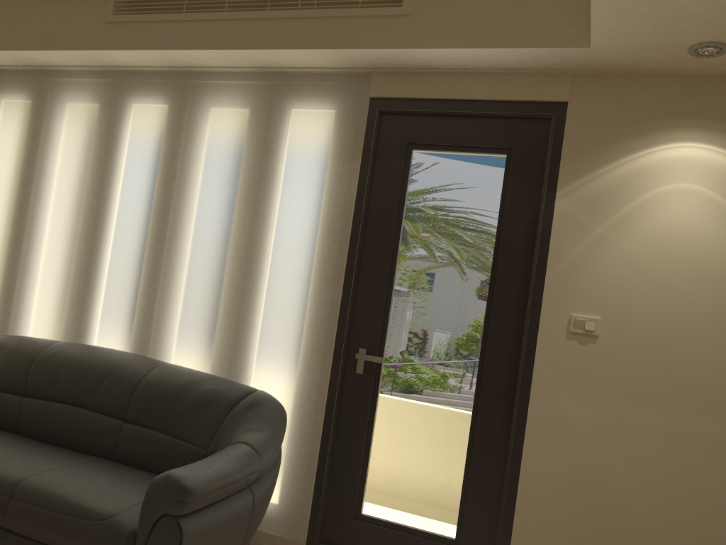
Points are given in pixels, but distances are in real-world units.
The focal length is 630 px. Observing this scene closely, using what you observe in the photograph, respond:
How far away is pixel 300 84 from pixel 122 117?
1209 mm

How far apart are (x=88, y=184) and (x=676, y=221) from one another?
332cm

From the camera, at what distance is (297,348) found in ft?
11.0

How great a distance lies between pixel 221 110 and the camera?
143 inches

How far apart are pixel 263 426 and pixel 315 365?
45cm

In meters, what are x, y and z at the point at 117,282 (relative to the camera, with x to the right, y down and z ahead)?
(-1.48, 0.06, 3.78)

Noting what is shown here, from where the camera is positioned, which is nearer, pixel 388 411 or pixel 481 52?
pixel 481 52

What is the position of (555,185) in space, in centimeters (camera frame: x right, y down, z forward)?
(91, -41, 299)

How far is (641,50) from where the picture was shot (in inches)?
104

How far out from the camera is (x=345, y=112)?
11.1 ft

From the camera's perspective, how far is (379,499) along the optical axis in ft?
10.5

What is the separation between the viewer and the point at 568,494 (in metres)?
2.85

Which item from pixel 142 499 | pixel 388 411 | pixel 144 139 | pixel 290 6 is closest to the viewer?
pixel 142 499

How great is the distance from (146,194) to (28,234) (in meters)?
0.93

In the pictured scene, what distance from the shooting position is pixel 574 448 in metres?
2.86

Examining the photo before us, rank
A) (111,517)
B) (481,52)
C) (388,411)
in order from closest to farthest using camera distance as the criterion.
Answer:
(111,517), (481,52), (388,411)

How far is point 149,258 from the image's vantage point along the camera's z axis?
3.72 metres

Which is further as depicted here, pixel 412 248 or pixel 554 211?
pixel 412 248

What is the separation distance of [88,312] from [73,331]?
0.16m

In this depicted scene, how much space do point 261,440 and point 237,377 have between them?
617 millimetres

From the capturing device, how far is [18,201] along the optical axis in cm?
411

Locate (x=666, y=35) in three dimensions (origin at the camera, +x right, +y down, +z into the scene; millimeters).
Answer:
(1203, -938, 2495)

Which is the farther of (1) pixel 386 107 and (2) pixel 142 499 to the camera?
(1) pixel 386 107
